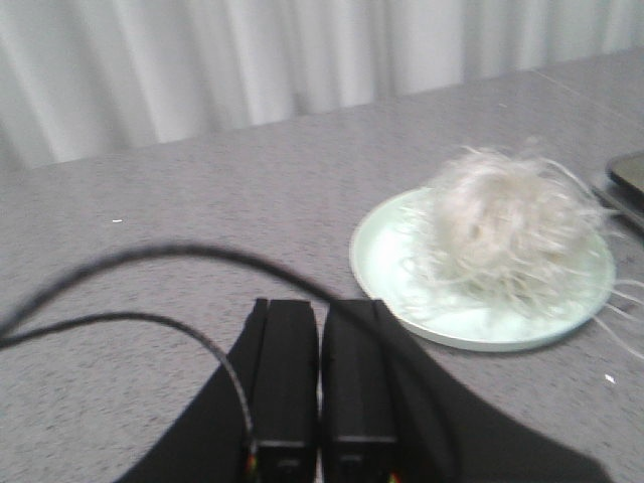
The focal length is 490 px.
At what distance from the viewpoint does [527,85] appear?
2.180ft

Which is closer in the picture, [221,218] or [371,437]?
[371,437]

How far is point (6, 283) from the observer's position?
0.440 m

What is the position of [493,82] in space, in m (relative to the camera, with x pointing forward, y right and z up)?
(0.688, 0.237, 0.190)

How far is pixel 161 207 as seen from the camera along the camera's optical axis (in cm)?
51.5

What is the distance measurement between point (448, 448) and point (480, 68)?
0.726 metres

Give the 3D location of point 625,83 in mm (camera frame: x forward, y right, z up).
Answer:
(633, 385, 173)

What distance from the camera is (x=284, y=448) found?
0.074 metres

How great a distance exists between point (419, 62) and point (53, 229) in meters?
0.498

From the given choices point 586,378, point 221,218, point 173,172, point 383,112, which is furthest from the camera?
point 383,112

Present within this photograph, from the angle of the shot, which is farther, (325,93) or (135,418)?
(325,93)

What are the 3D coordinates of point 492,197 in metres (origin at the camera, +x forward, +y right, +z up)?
(0.326, 0.112, 0.014)

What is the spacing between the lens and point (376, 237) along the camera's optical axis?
0.415 metres

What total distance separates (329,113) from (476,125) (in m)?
0.194

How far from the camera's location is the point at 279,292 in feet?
1.271

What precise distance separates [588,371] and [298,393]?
276 mm

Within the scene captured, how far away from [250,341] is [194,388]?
252mm

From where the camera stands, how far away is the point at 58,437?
0.998 feet

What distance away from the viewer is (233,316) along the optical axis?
0.371 meters

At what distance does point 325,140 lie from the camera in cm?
60.2

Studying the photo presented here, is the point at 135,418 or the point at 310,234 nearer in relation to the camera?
the point at 135,418

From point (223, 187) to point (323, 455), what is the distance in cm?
47.0

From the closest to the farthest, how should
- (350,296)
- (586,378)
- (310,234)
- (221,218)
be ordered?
(586,378) < (350,296) < (310,234) < (221,218)
